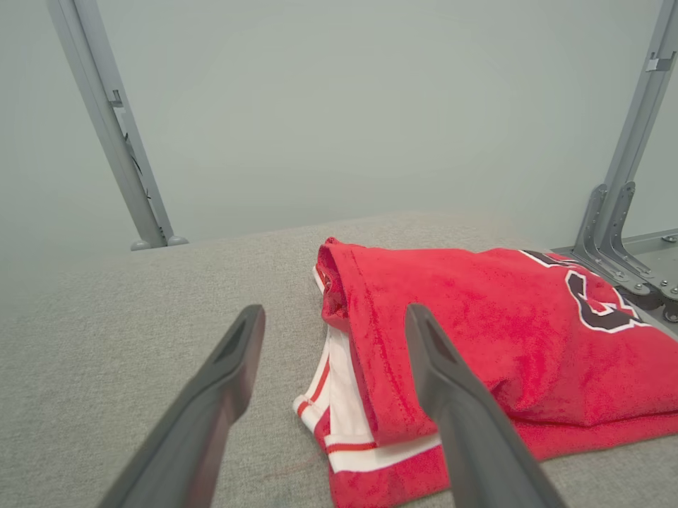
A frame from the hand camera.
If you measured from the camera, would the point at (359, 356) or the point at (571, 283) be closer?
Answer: The point at (359, 356).
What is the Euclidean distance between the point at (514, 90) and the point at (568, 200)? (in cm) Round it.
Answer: Around 31 cm.
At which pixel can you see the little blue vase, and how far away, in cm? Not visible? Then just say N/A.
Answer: N/A
